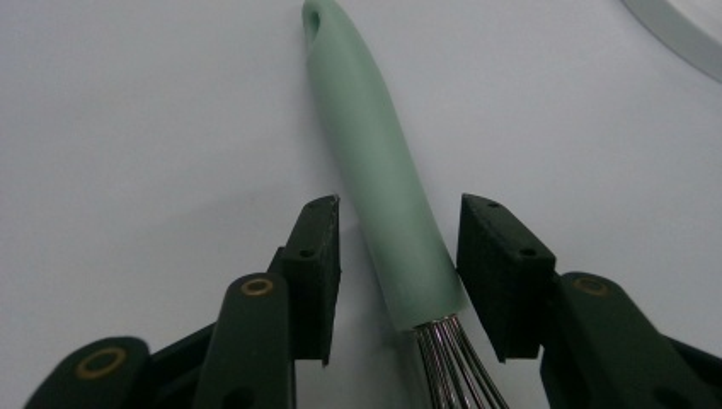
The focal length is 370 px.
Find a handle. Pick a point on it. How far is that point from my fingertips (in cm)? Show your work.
Where the fingertips would meet: at (392, 229), depth ≈ 11.4 cm
Handle: at (409, 254), depth ≈ 10.1 cm
Forward = object depth - fingertip depth = 10.1 - 11.4 = -1.3 cm
Right of the fingertips ≈ 0.4 cm
Down from the fingertips ≈ 0.6 cm
Distance = √(forward² + right² + down²) = √((-1.3)² + 0.4² + 0.6²) = 1.5 cm
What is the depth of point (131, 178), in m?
0.129
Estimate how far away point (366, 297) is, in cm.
12.0
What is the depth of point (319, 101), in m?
0.126
